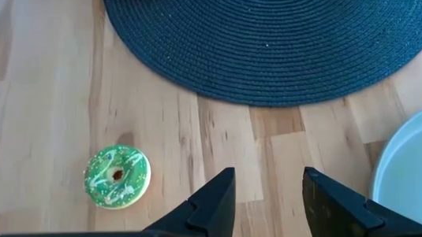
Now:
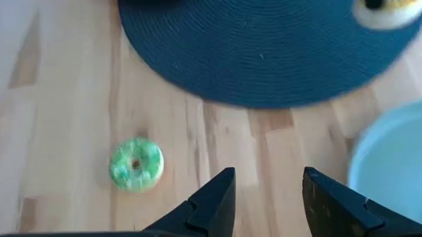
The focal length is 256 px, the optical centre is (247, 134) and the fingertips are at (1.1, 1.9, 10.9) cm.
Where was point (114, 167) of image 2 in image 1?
[91, 179]
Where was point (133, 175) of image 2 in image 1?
[114, 187]
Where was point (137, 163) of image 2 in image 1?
[119, 174]
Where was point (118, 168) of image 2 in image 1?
[96, 180]
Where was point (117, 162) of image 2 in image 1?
[94, 174]
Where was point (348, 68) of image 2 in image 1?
[367, 59]
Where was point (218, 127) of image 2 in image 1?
[216, 129]
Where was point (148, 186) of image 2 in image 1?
[132, 199]
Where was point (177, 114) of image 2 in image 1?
[168, 115]
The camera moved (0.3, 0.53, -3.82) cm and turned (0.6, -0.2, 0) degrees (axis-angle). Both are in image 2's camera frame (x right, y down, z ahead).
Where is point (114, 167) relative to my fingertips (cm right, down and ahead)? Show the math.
Match in image 1: (91, 179)
Lens distortion: small
With the camera's turn undone = (91, 179) rotated by (-0.6, 0.2, 0) degrees = (92, 182)
Parallax in x = 92 - 114 = -22 px
Pixels from centre = 92 - 247 = -155 px
Depth = (focal length · move right - pixels from centre · move ahead) / parallax = (256 · 0.3 - (-155) · (-3.82)) / (-22) = (76.8 - 592.1) / (-22) = -515.3 / (-22) = 23.4 cm
Right of the camera = (x - centre x) · depth / focal length = (114 - 247) · 23.4 / 256 = -12.2 cm
Down from the camera = (y - centre y) · depth / focal length = (167 - 134) · 23.4 / 256 = 3.0 cm
From the fingertips = (right, down, depth) - fingertips = (-12.2, 3.0, 23.4) - (1.1, 1.9, 10.9) = (-13.3, 1.1, 12.5) cm
Between the fingers? no
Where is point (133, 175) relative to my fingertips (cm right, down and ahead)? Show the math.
Match in image 1: (114, 187)
Lens distortion: small
With the camera's turn undone = (114, 187) rotated by (-0.6, 0.2, 0) degrees = (115, 190)
Parallax in x = 115 - 133 = -18 px
Pixels from centre = 115 - 247 = -132 px
Depth = (focal length · move right - pixels from centre · move ahead) / parallax = (256 · 0.3 - (-132) · (-3.82)) / (-18) = (76.8 - 504.24) / (-18) = -427.44 / (-18) = 23.7 cm
Right of the camera = (x - centre x) · depth / focal length = (133 - 247) · 23.7 / 256 = -10.6 cm
Down from the camera = (y - centre y) · depth / focal length = (175 - 134) · 23.7 / 256 = 3.8 cm
From the fingertips = (right, down, depth) - fingertips = (-10.6, 3.8, 23.7) - (1.1, 1.9, 10.9) = (-11.7, 1.9, 12.8) cm
Between the fingers? no
